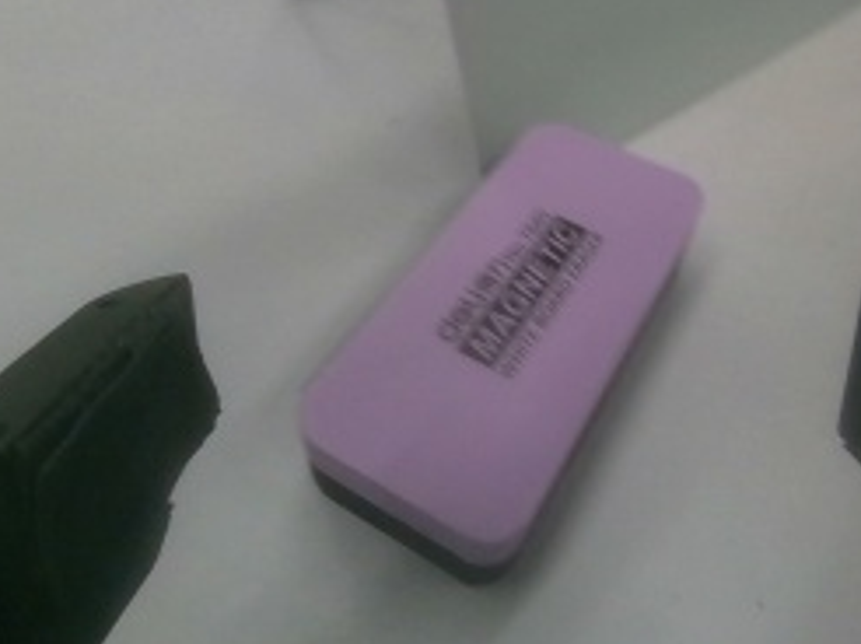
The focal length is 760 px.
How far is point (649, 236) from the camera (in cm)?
17.8
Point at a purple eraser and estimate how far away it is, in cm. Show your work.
Position in the image: (453, 400)
Edges: (400, 283), (600, 392)
Size in pixels = sqrt((600 - 400)**2 + (392 - 283)**2) = 228 px
Actual size ~ 4.8 cm
Depth = focal length * actual size / size in pixels = 760 * 4.8 / 228 = 16.0 cm
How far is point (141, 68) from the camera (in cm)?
25.5
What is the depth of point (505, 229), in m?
0.177
